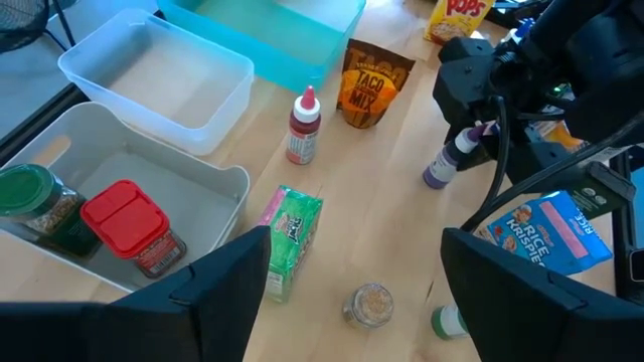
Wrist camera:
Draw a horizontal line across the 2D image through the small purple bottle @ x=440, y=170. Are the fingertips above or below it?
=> Below.
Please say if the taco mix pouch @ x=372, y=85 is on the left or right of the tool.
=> Right.
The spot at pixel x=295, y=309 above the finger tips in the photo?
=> No.
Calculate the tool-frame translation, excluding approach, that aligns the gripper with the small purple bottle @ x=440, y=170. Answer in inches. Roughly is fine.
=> Right 5 inches, down 3 inches.
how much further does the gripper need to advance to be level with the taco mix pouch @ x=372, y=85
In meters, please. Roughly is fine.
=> 0.32 meters.
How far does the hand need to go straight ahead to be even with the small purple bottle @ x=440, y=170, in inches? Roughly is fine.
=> 11 inches.
